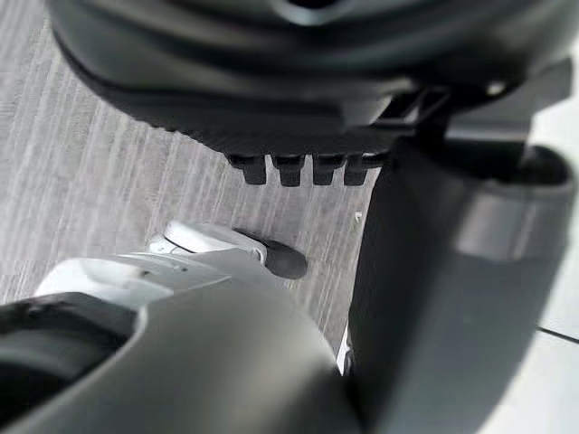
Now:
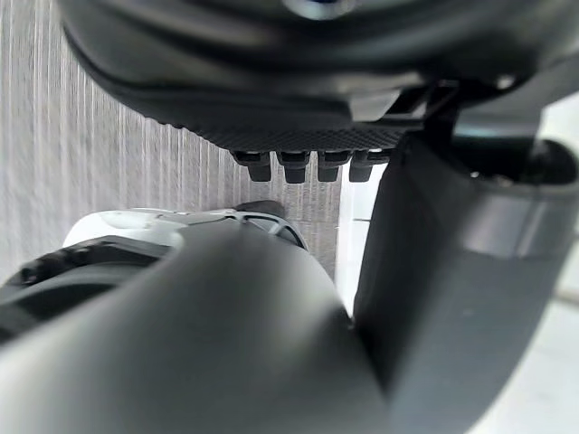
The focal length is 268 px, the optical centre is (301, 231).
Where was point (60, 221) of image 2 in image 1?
[97, 207]
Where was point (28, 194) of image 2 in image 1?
[75, 175]
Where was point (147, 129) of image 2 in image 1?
hidden
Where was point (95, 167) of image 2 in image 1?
[145, 164]
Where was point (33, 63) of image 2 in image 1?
hidden
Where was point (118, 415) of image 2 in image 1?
out of view
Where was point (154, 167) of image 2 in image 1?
[199, 176]
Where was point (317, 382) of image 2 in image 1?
out of view
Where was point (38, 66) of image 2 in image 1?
hidden
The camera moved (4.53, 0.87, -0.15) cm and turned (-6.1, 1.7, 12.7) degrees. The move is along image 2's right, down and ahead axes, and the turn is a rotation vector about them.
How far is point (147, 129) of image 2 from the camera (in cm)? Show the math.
In image 1: hidden, so can't triangulate
Depth by eye: about 58.7 cm
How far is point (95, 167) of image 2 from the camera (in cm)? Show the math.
In image 1: (145, 164)
Lens distortion: small
Corrected for the turn = (145, 164) rotated by (6.1, -1.7, -12.7) degrees = (115, 170)
Parallax in x = 115 - 95 = 20 px
Pixels from centre = 115 - 301 = -186 px
Depth = (focal length * move right - pixels from centre * move ahead) / parallax = (268 * 4.53 - (-186) * (-0.15)) / 20 = (1214.04 - 27.9) / 20 = 1186.14 / 20 = 59.3 cm
